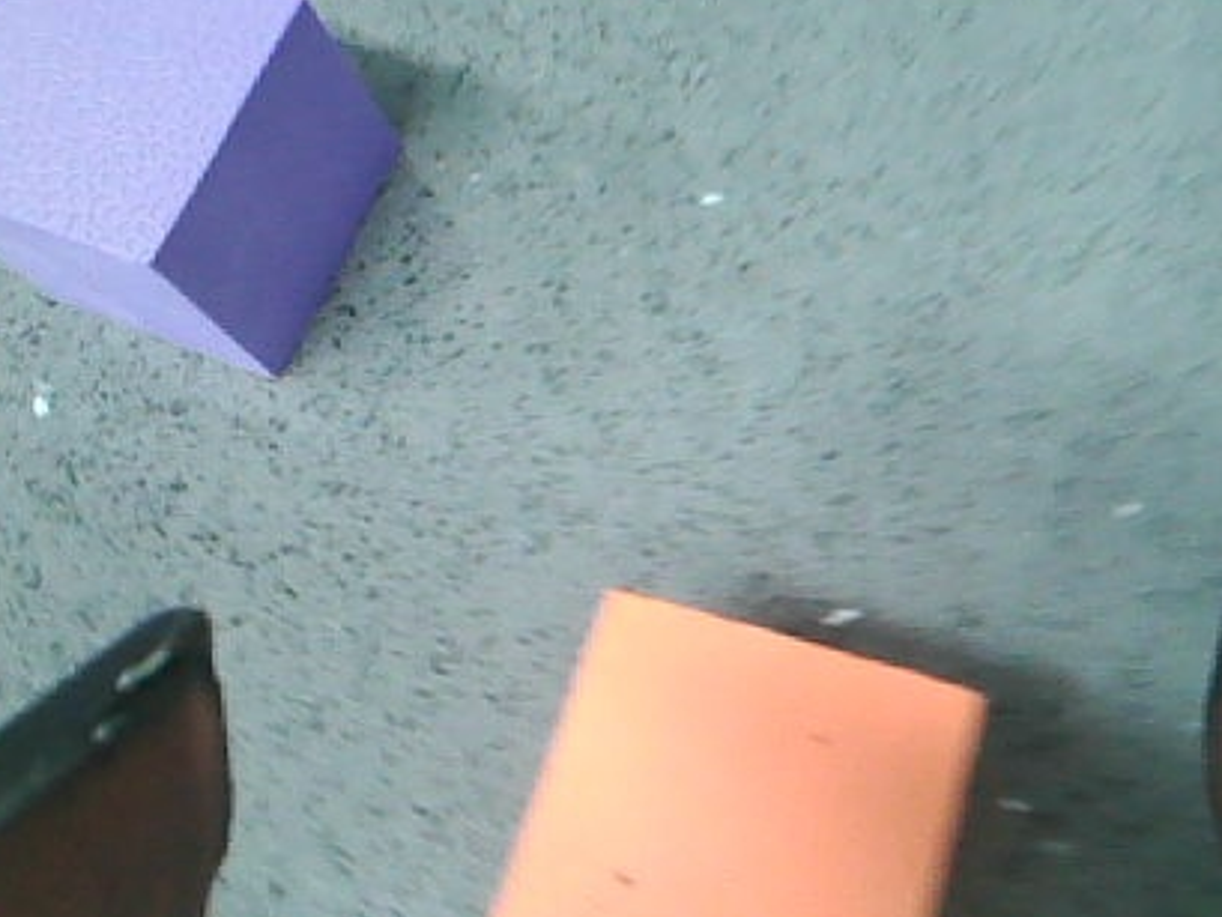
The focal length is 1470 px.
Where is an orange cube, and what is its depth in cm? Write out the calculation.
Pixel: (727, 879)
Edges: (537, 796), (936, 911)
Span in pixels = √((936 - 537)² + (911 - 796)²) = 415 px
Real span ≈ 5.9 cm
Depth = focal length × real span / span in pixels = 1470 × 5.9 / 415 = 20.9 cm
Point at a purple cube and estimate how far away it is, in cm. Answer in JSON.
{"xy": [156, 132], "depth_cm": 27.0}
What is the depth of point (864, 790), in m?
0.214
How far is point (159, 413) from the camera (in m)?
0.315
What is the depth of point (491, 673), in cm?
28.7
